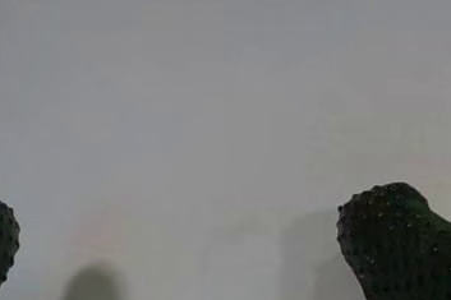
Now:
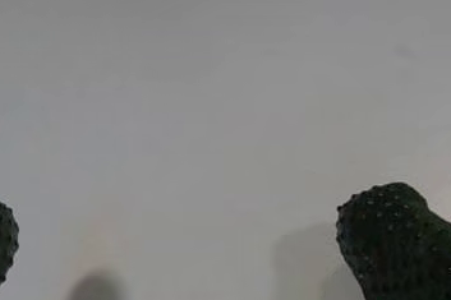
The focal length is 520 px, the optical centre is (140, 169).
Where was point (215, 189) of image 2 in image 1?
[332, 137]
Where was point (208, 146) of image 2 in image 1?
[324, 89]
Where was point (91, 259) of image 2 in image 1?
[190, 199]
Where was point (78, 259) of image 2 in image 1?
[176, 198]
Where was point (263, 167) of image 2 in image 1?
[390, 118]
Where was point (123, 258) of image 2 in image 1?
[226, 201]
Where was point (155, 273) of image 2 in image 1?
[262, 221]
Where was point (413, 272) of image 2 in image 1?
on the gripper
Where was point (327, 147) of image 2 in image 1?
out of view
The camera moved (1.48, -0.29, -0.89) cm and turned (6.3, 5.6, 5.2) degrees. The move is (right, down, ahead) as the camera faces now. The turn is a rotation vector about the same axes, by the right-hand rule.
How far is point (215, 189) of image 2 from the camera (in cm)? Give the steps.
Match in image 1: (332, 137)
Lens distortion: small
Without the rotation = (332, 137) rotated by (-6.3, -5.6, -5.2) degrees = (275, 180)
Parallax in x = 275 − 215 = 60 px
Pixels from centre = 275 − 140 = 135 px
Depth = (focal length × move right − pixels from centre × move ahead) ÷ parallax = (520 × 1.48 − 135 × (-0.89)) ÷ 60 = (769.6 − (-120.15)) ÷ 60 = 889.75 ÷ 60 = 14.8 cm
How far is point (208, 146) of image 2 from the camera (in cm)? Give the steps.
Match in image 1: (324, 89)
Lens distortion: small
Without the rotation = (324, 89) rotated by (-6.3, -5.6, -5.2) degrees = (262, 135)
Parallax in x = 262 − 208 = 54 px
Pixels from centre = 262 − 140 = 122 px
Depth = (focal length × move right − pixels from centre × move ahead) ÷ parallax = (520 × 1.48 − 122 × (-0.89)) ÷ 54 = (769.6 − (-108.58)) ÷ 54 = 878.18 ÷ 54 = 16.3 cm
